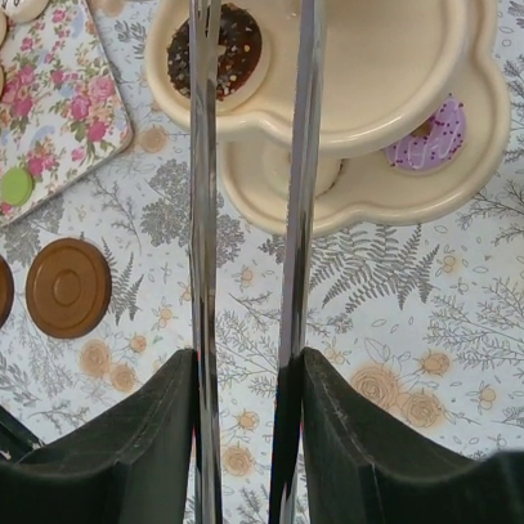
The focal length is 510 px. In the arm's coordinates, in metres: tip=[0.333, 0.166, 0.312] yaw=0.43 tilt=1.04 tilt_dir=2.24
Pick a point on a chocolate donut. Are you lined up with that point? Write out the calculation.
Chocolate donut: pixel (241, 36)
Going straight down, the gripper lands at: (388, 358)
Error right in the image ≈ -0.063 m
Error up in the image ≈ 0.199 m
Image right, in the arm's axes = (cos(yaw), sin(yaw)) = (cos(0.43), sin(0.43)) = (0.909, 0.417)
Image up, in the arm's axes = (-sin(yaw), cos(yaw)) = (-0.417, 0.909)
Move = error right · image right + error up · image up = -0.063 · (0.909, 0.417) + 0.199 · (-0.417, 0.909) = (-0.140, 0.155) m
New position = tip + move = (0.333, 0.166) + (-0.140, 0.155) = (0.193, 0.321) m
Length of the move = √((-0.140)² + 0.155²) = 0.209 m
Lined up (within 0.02 m)? 0.209 ≥ 0.02, so no
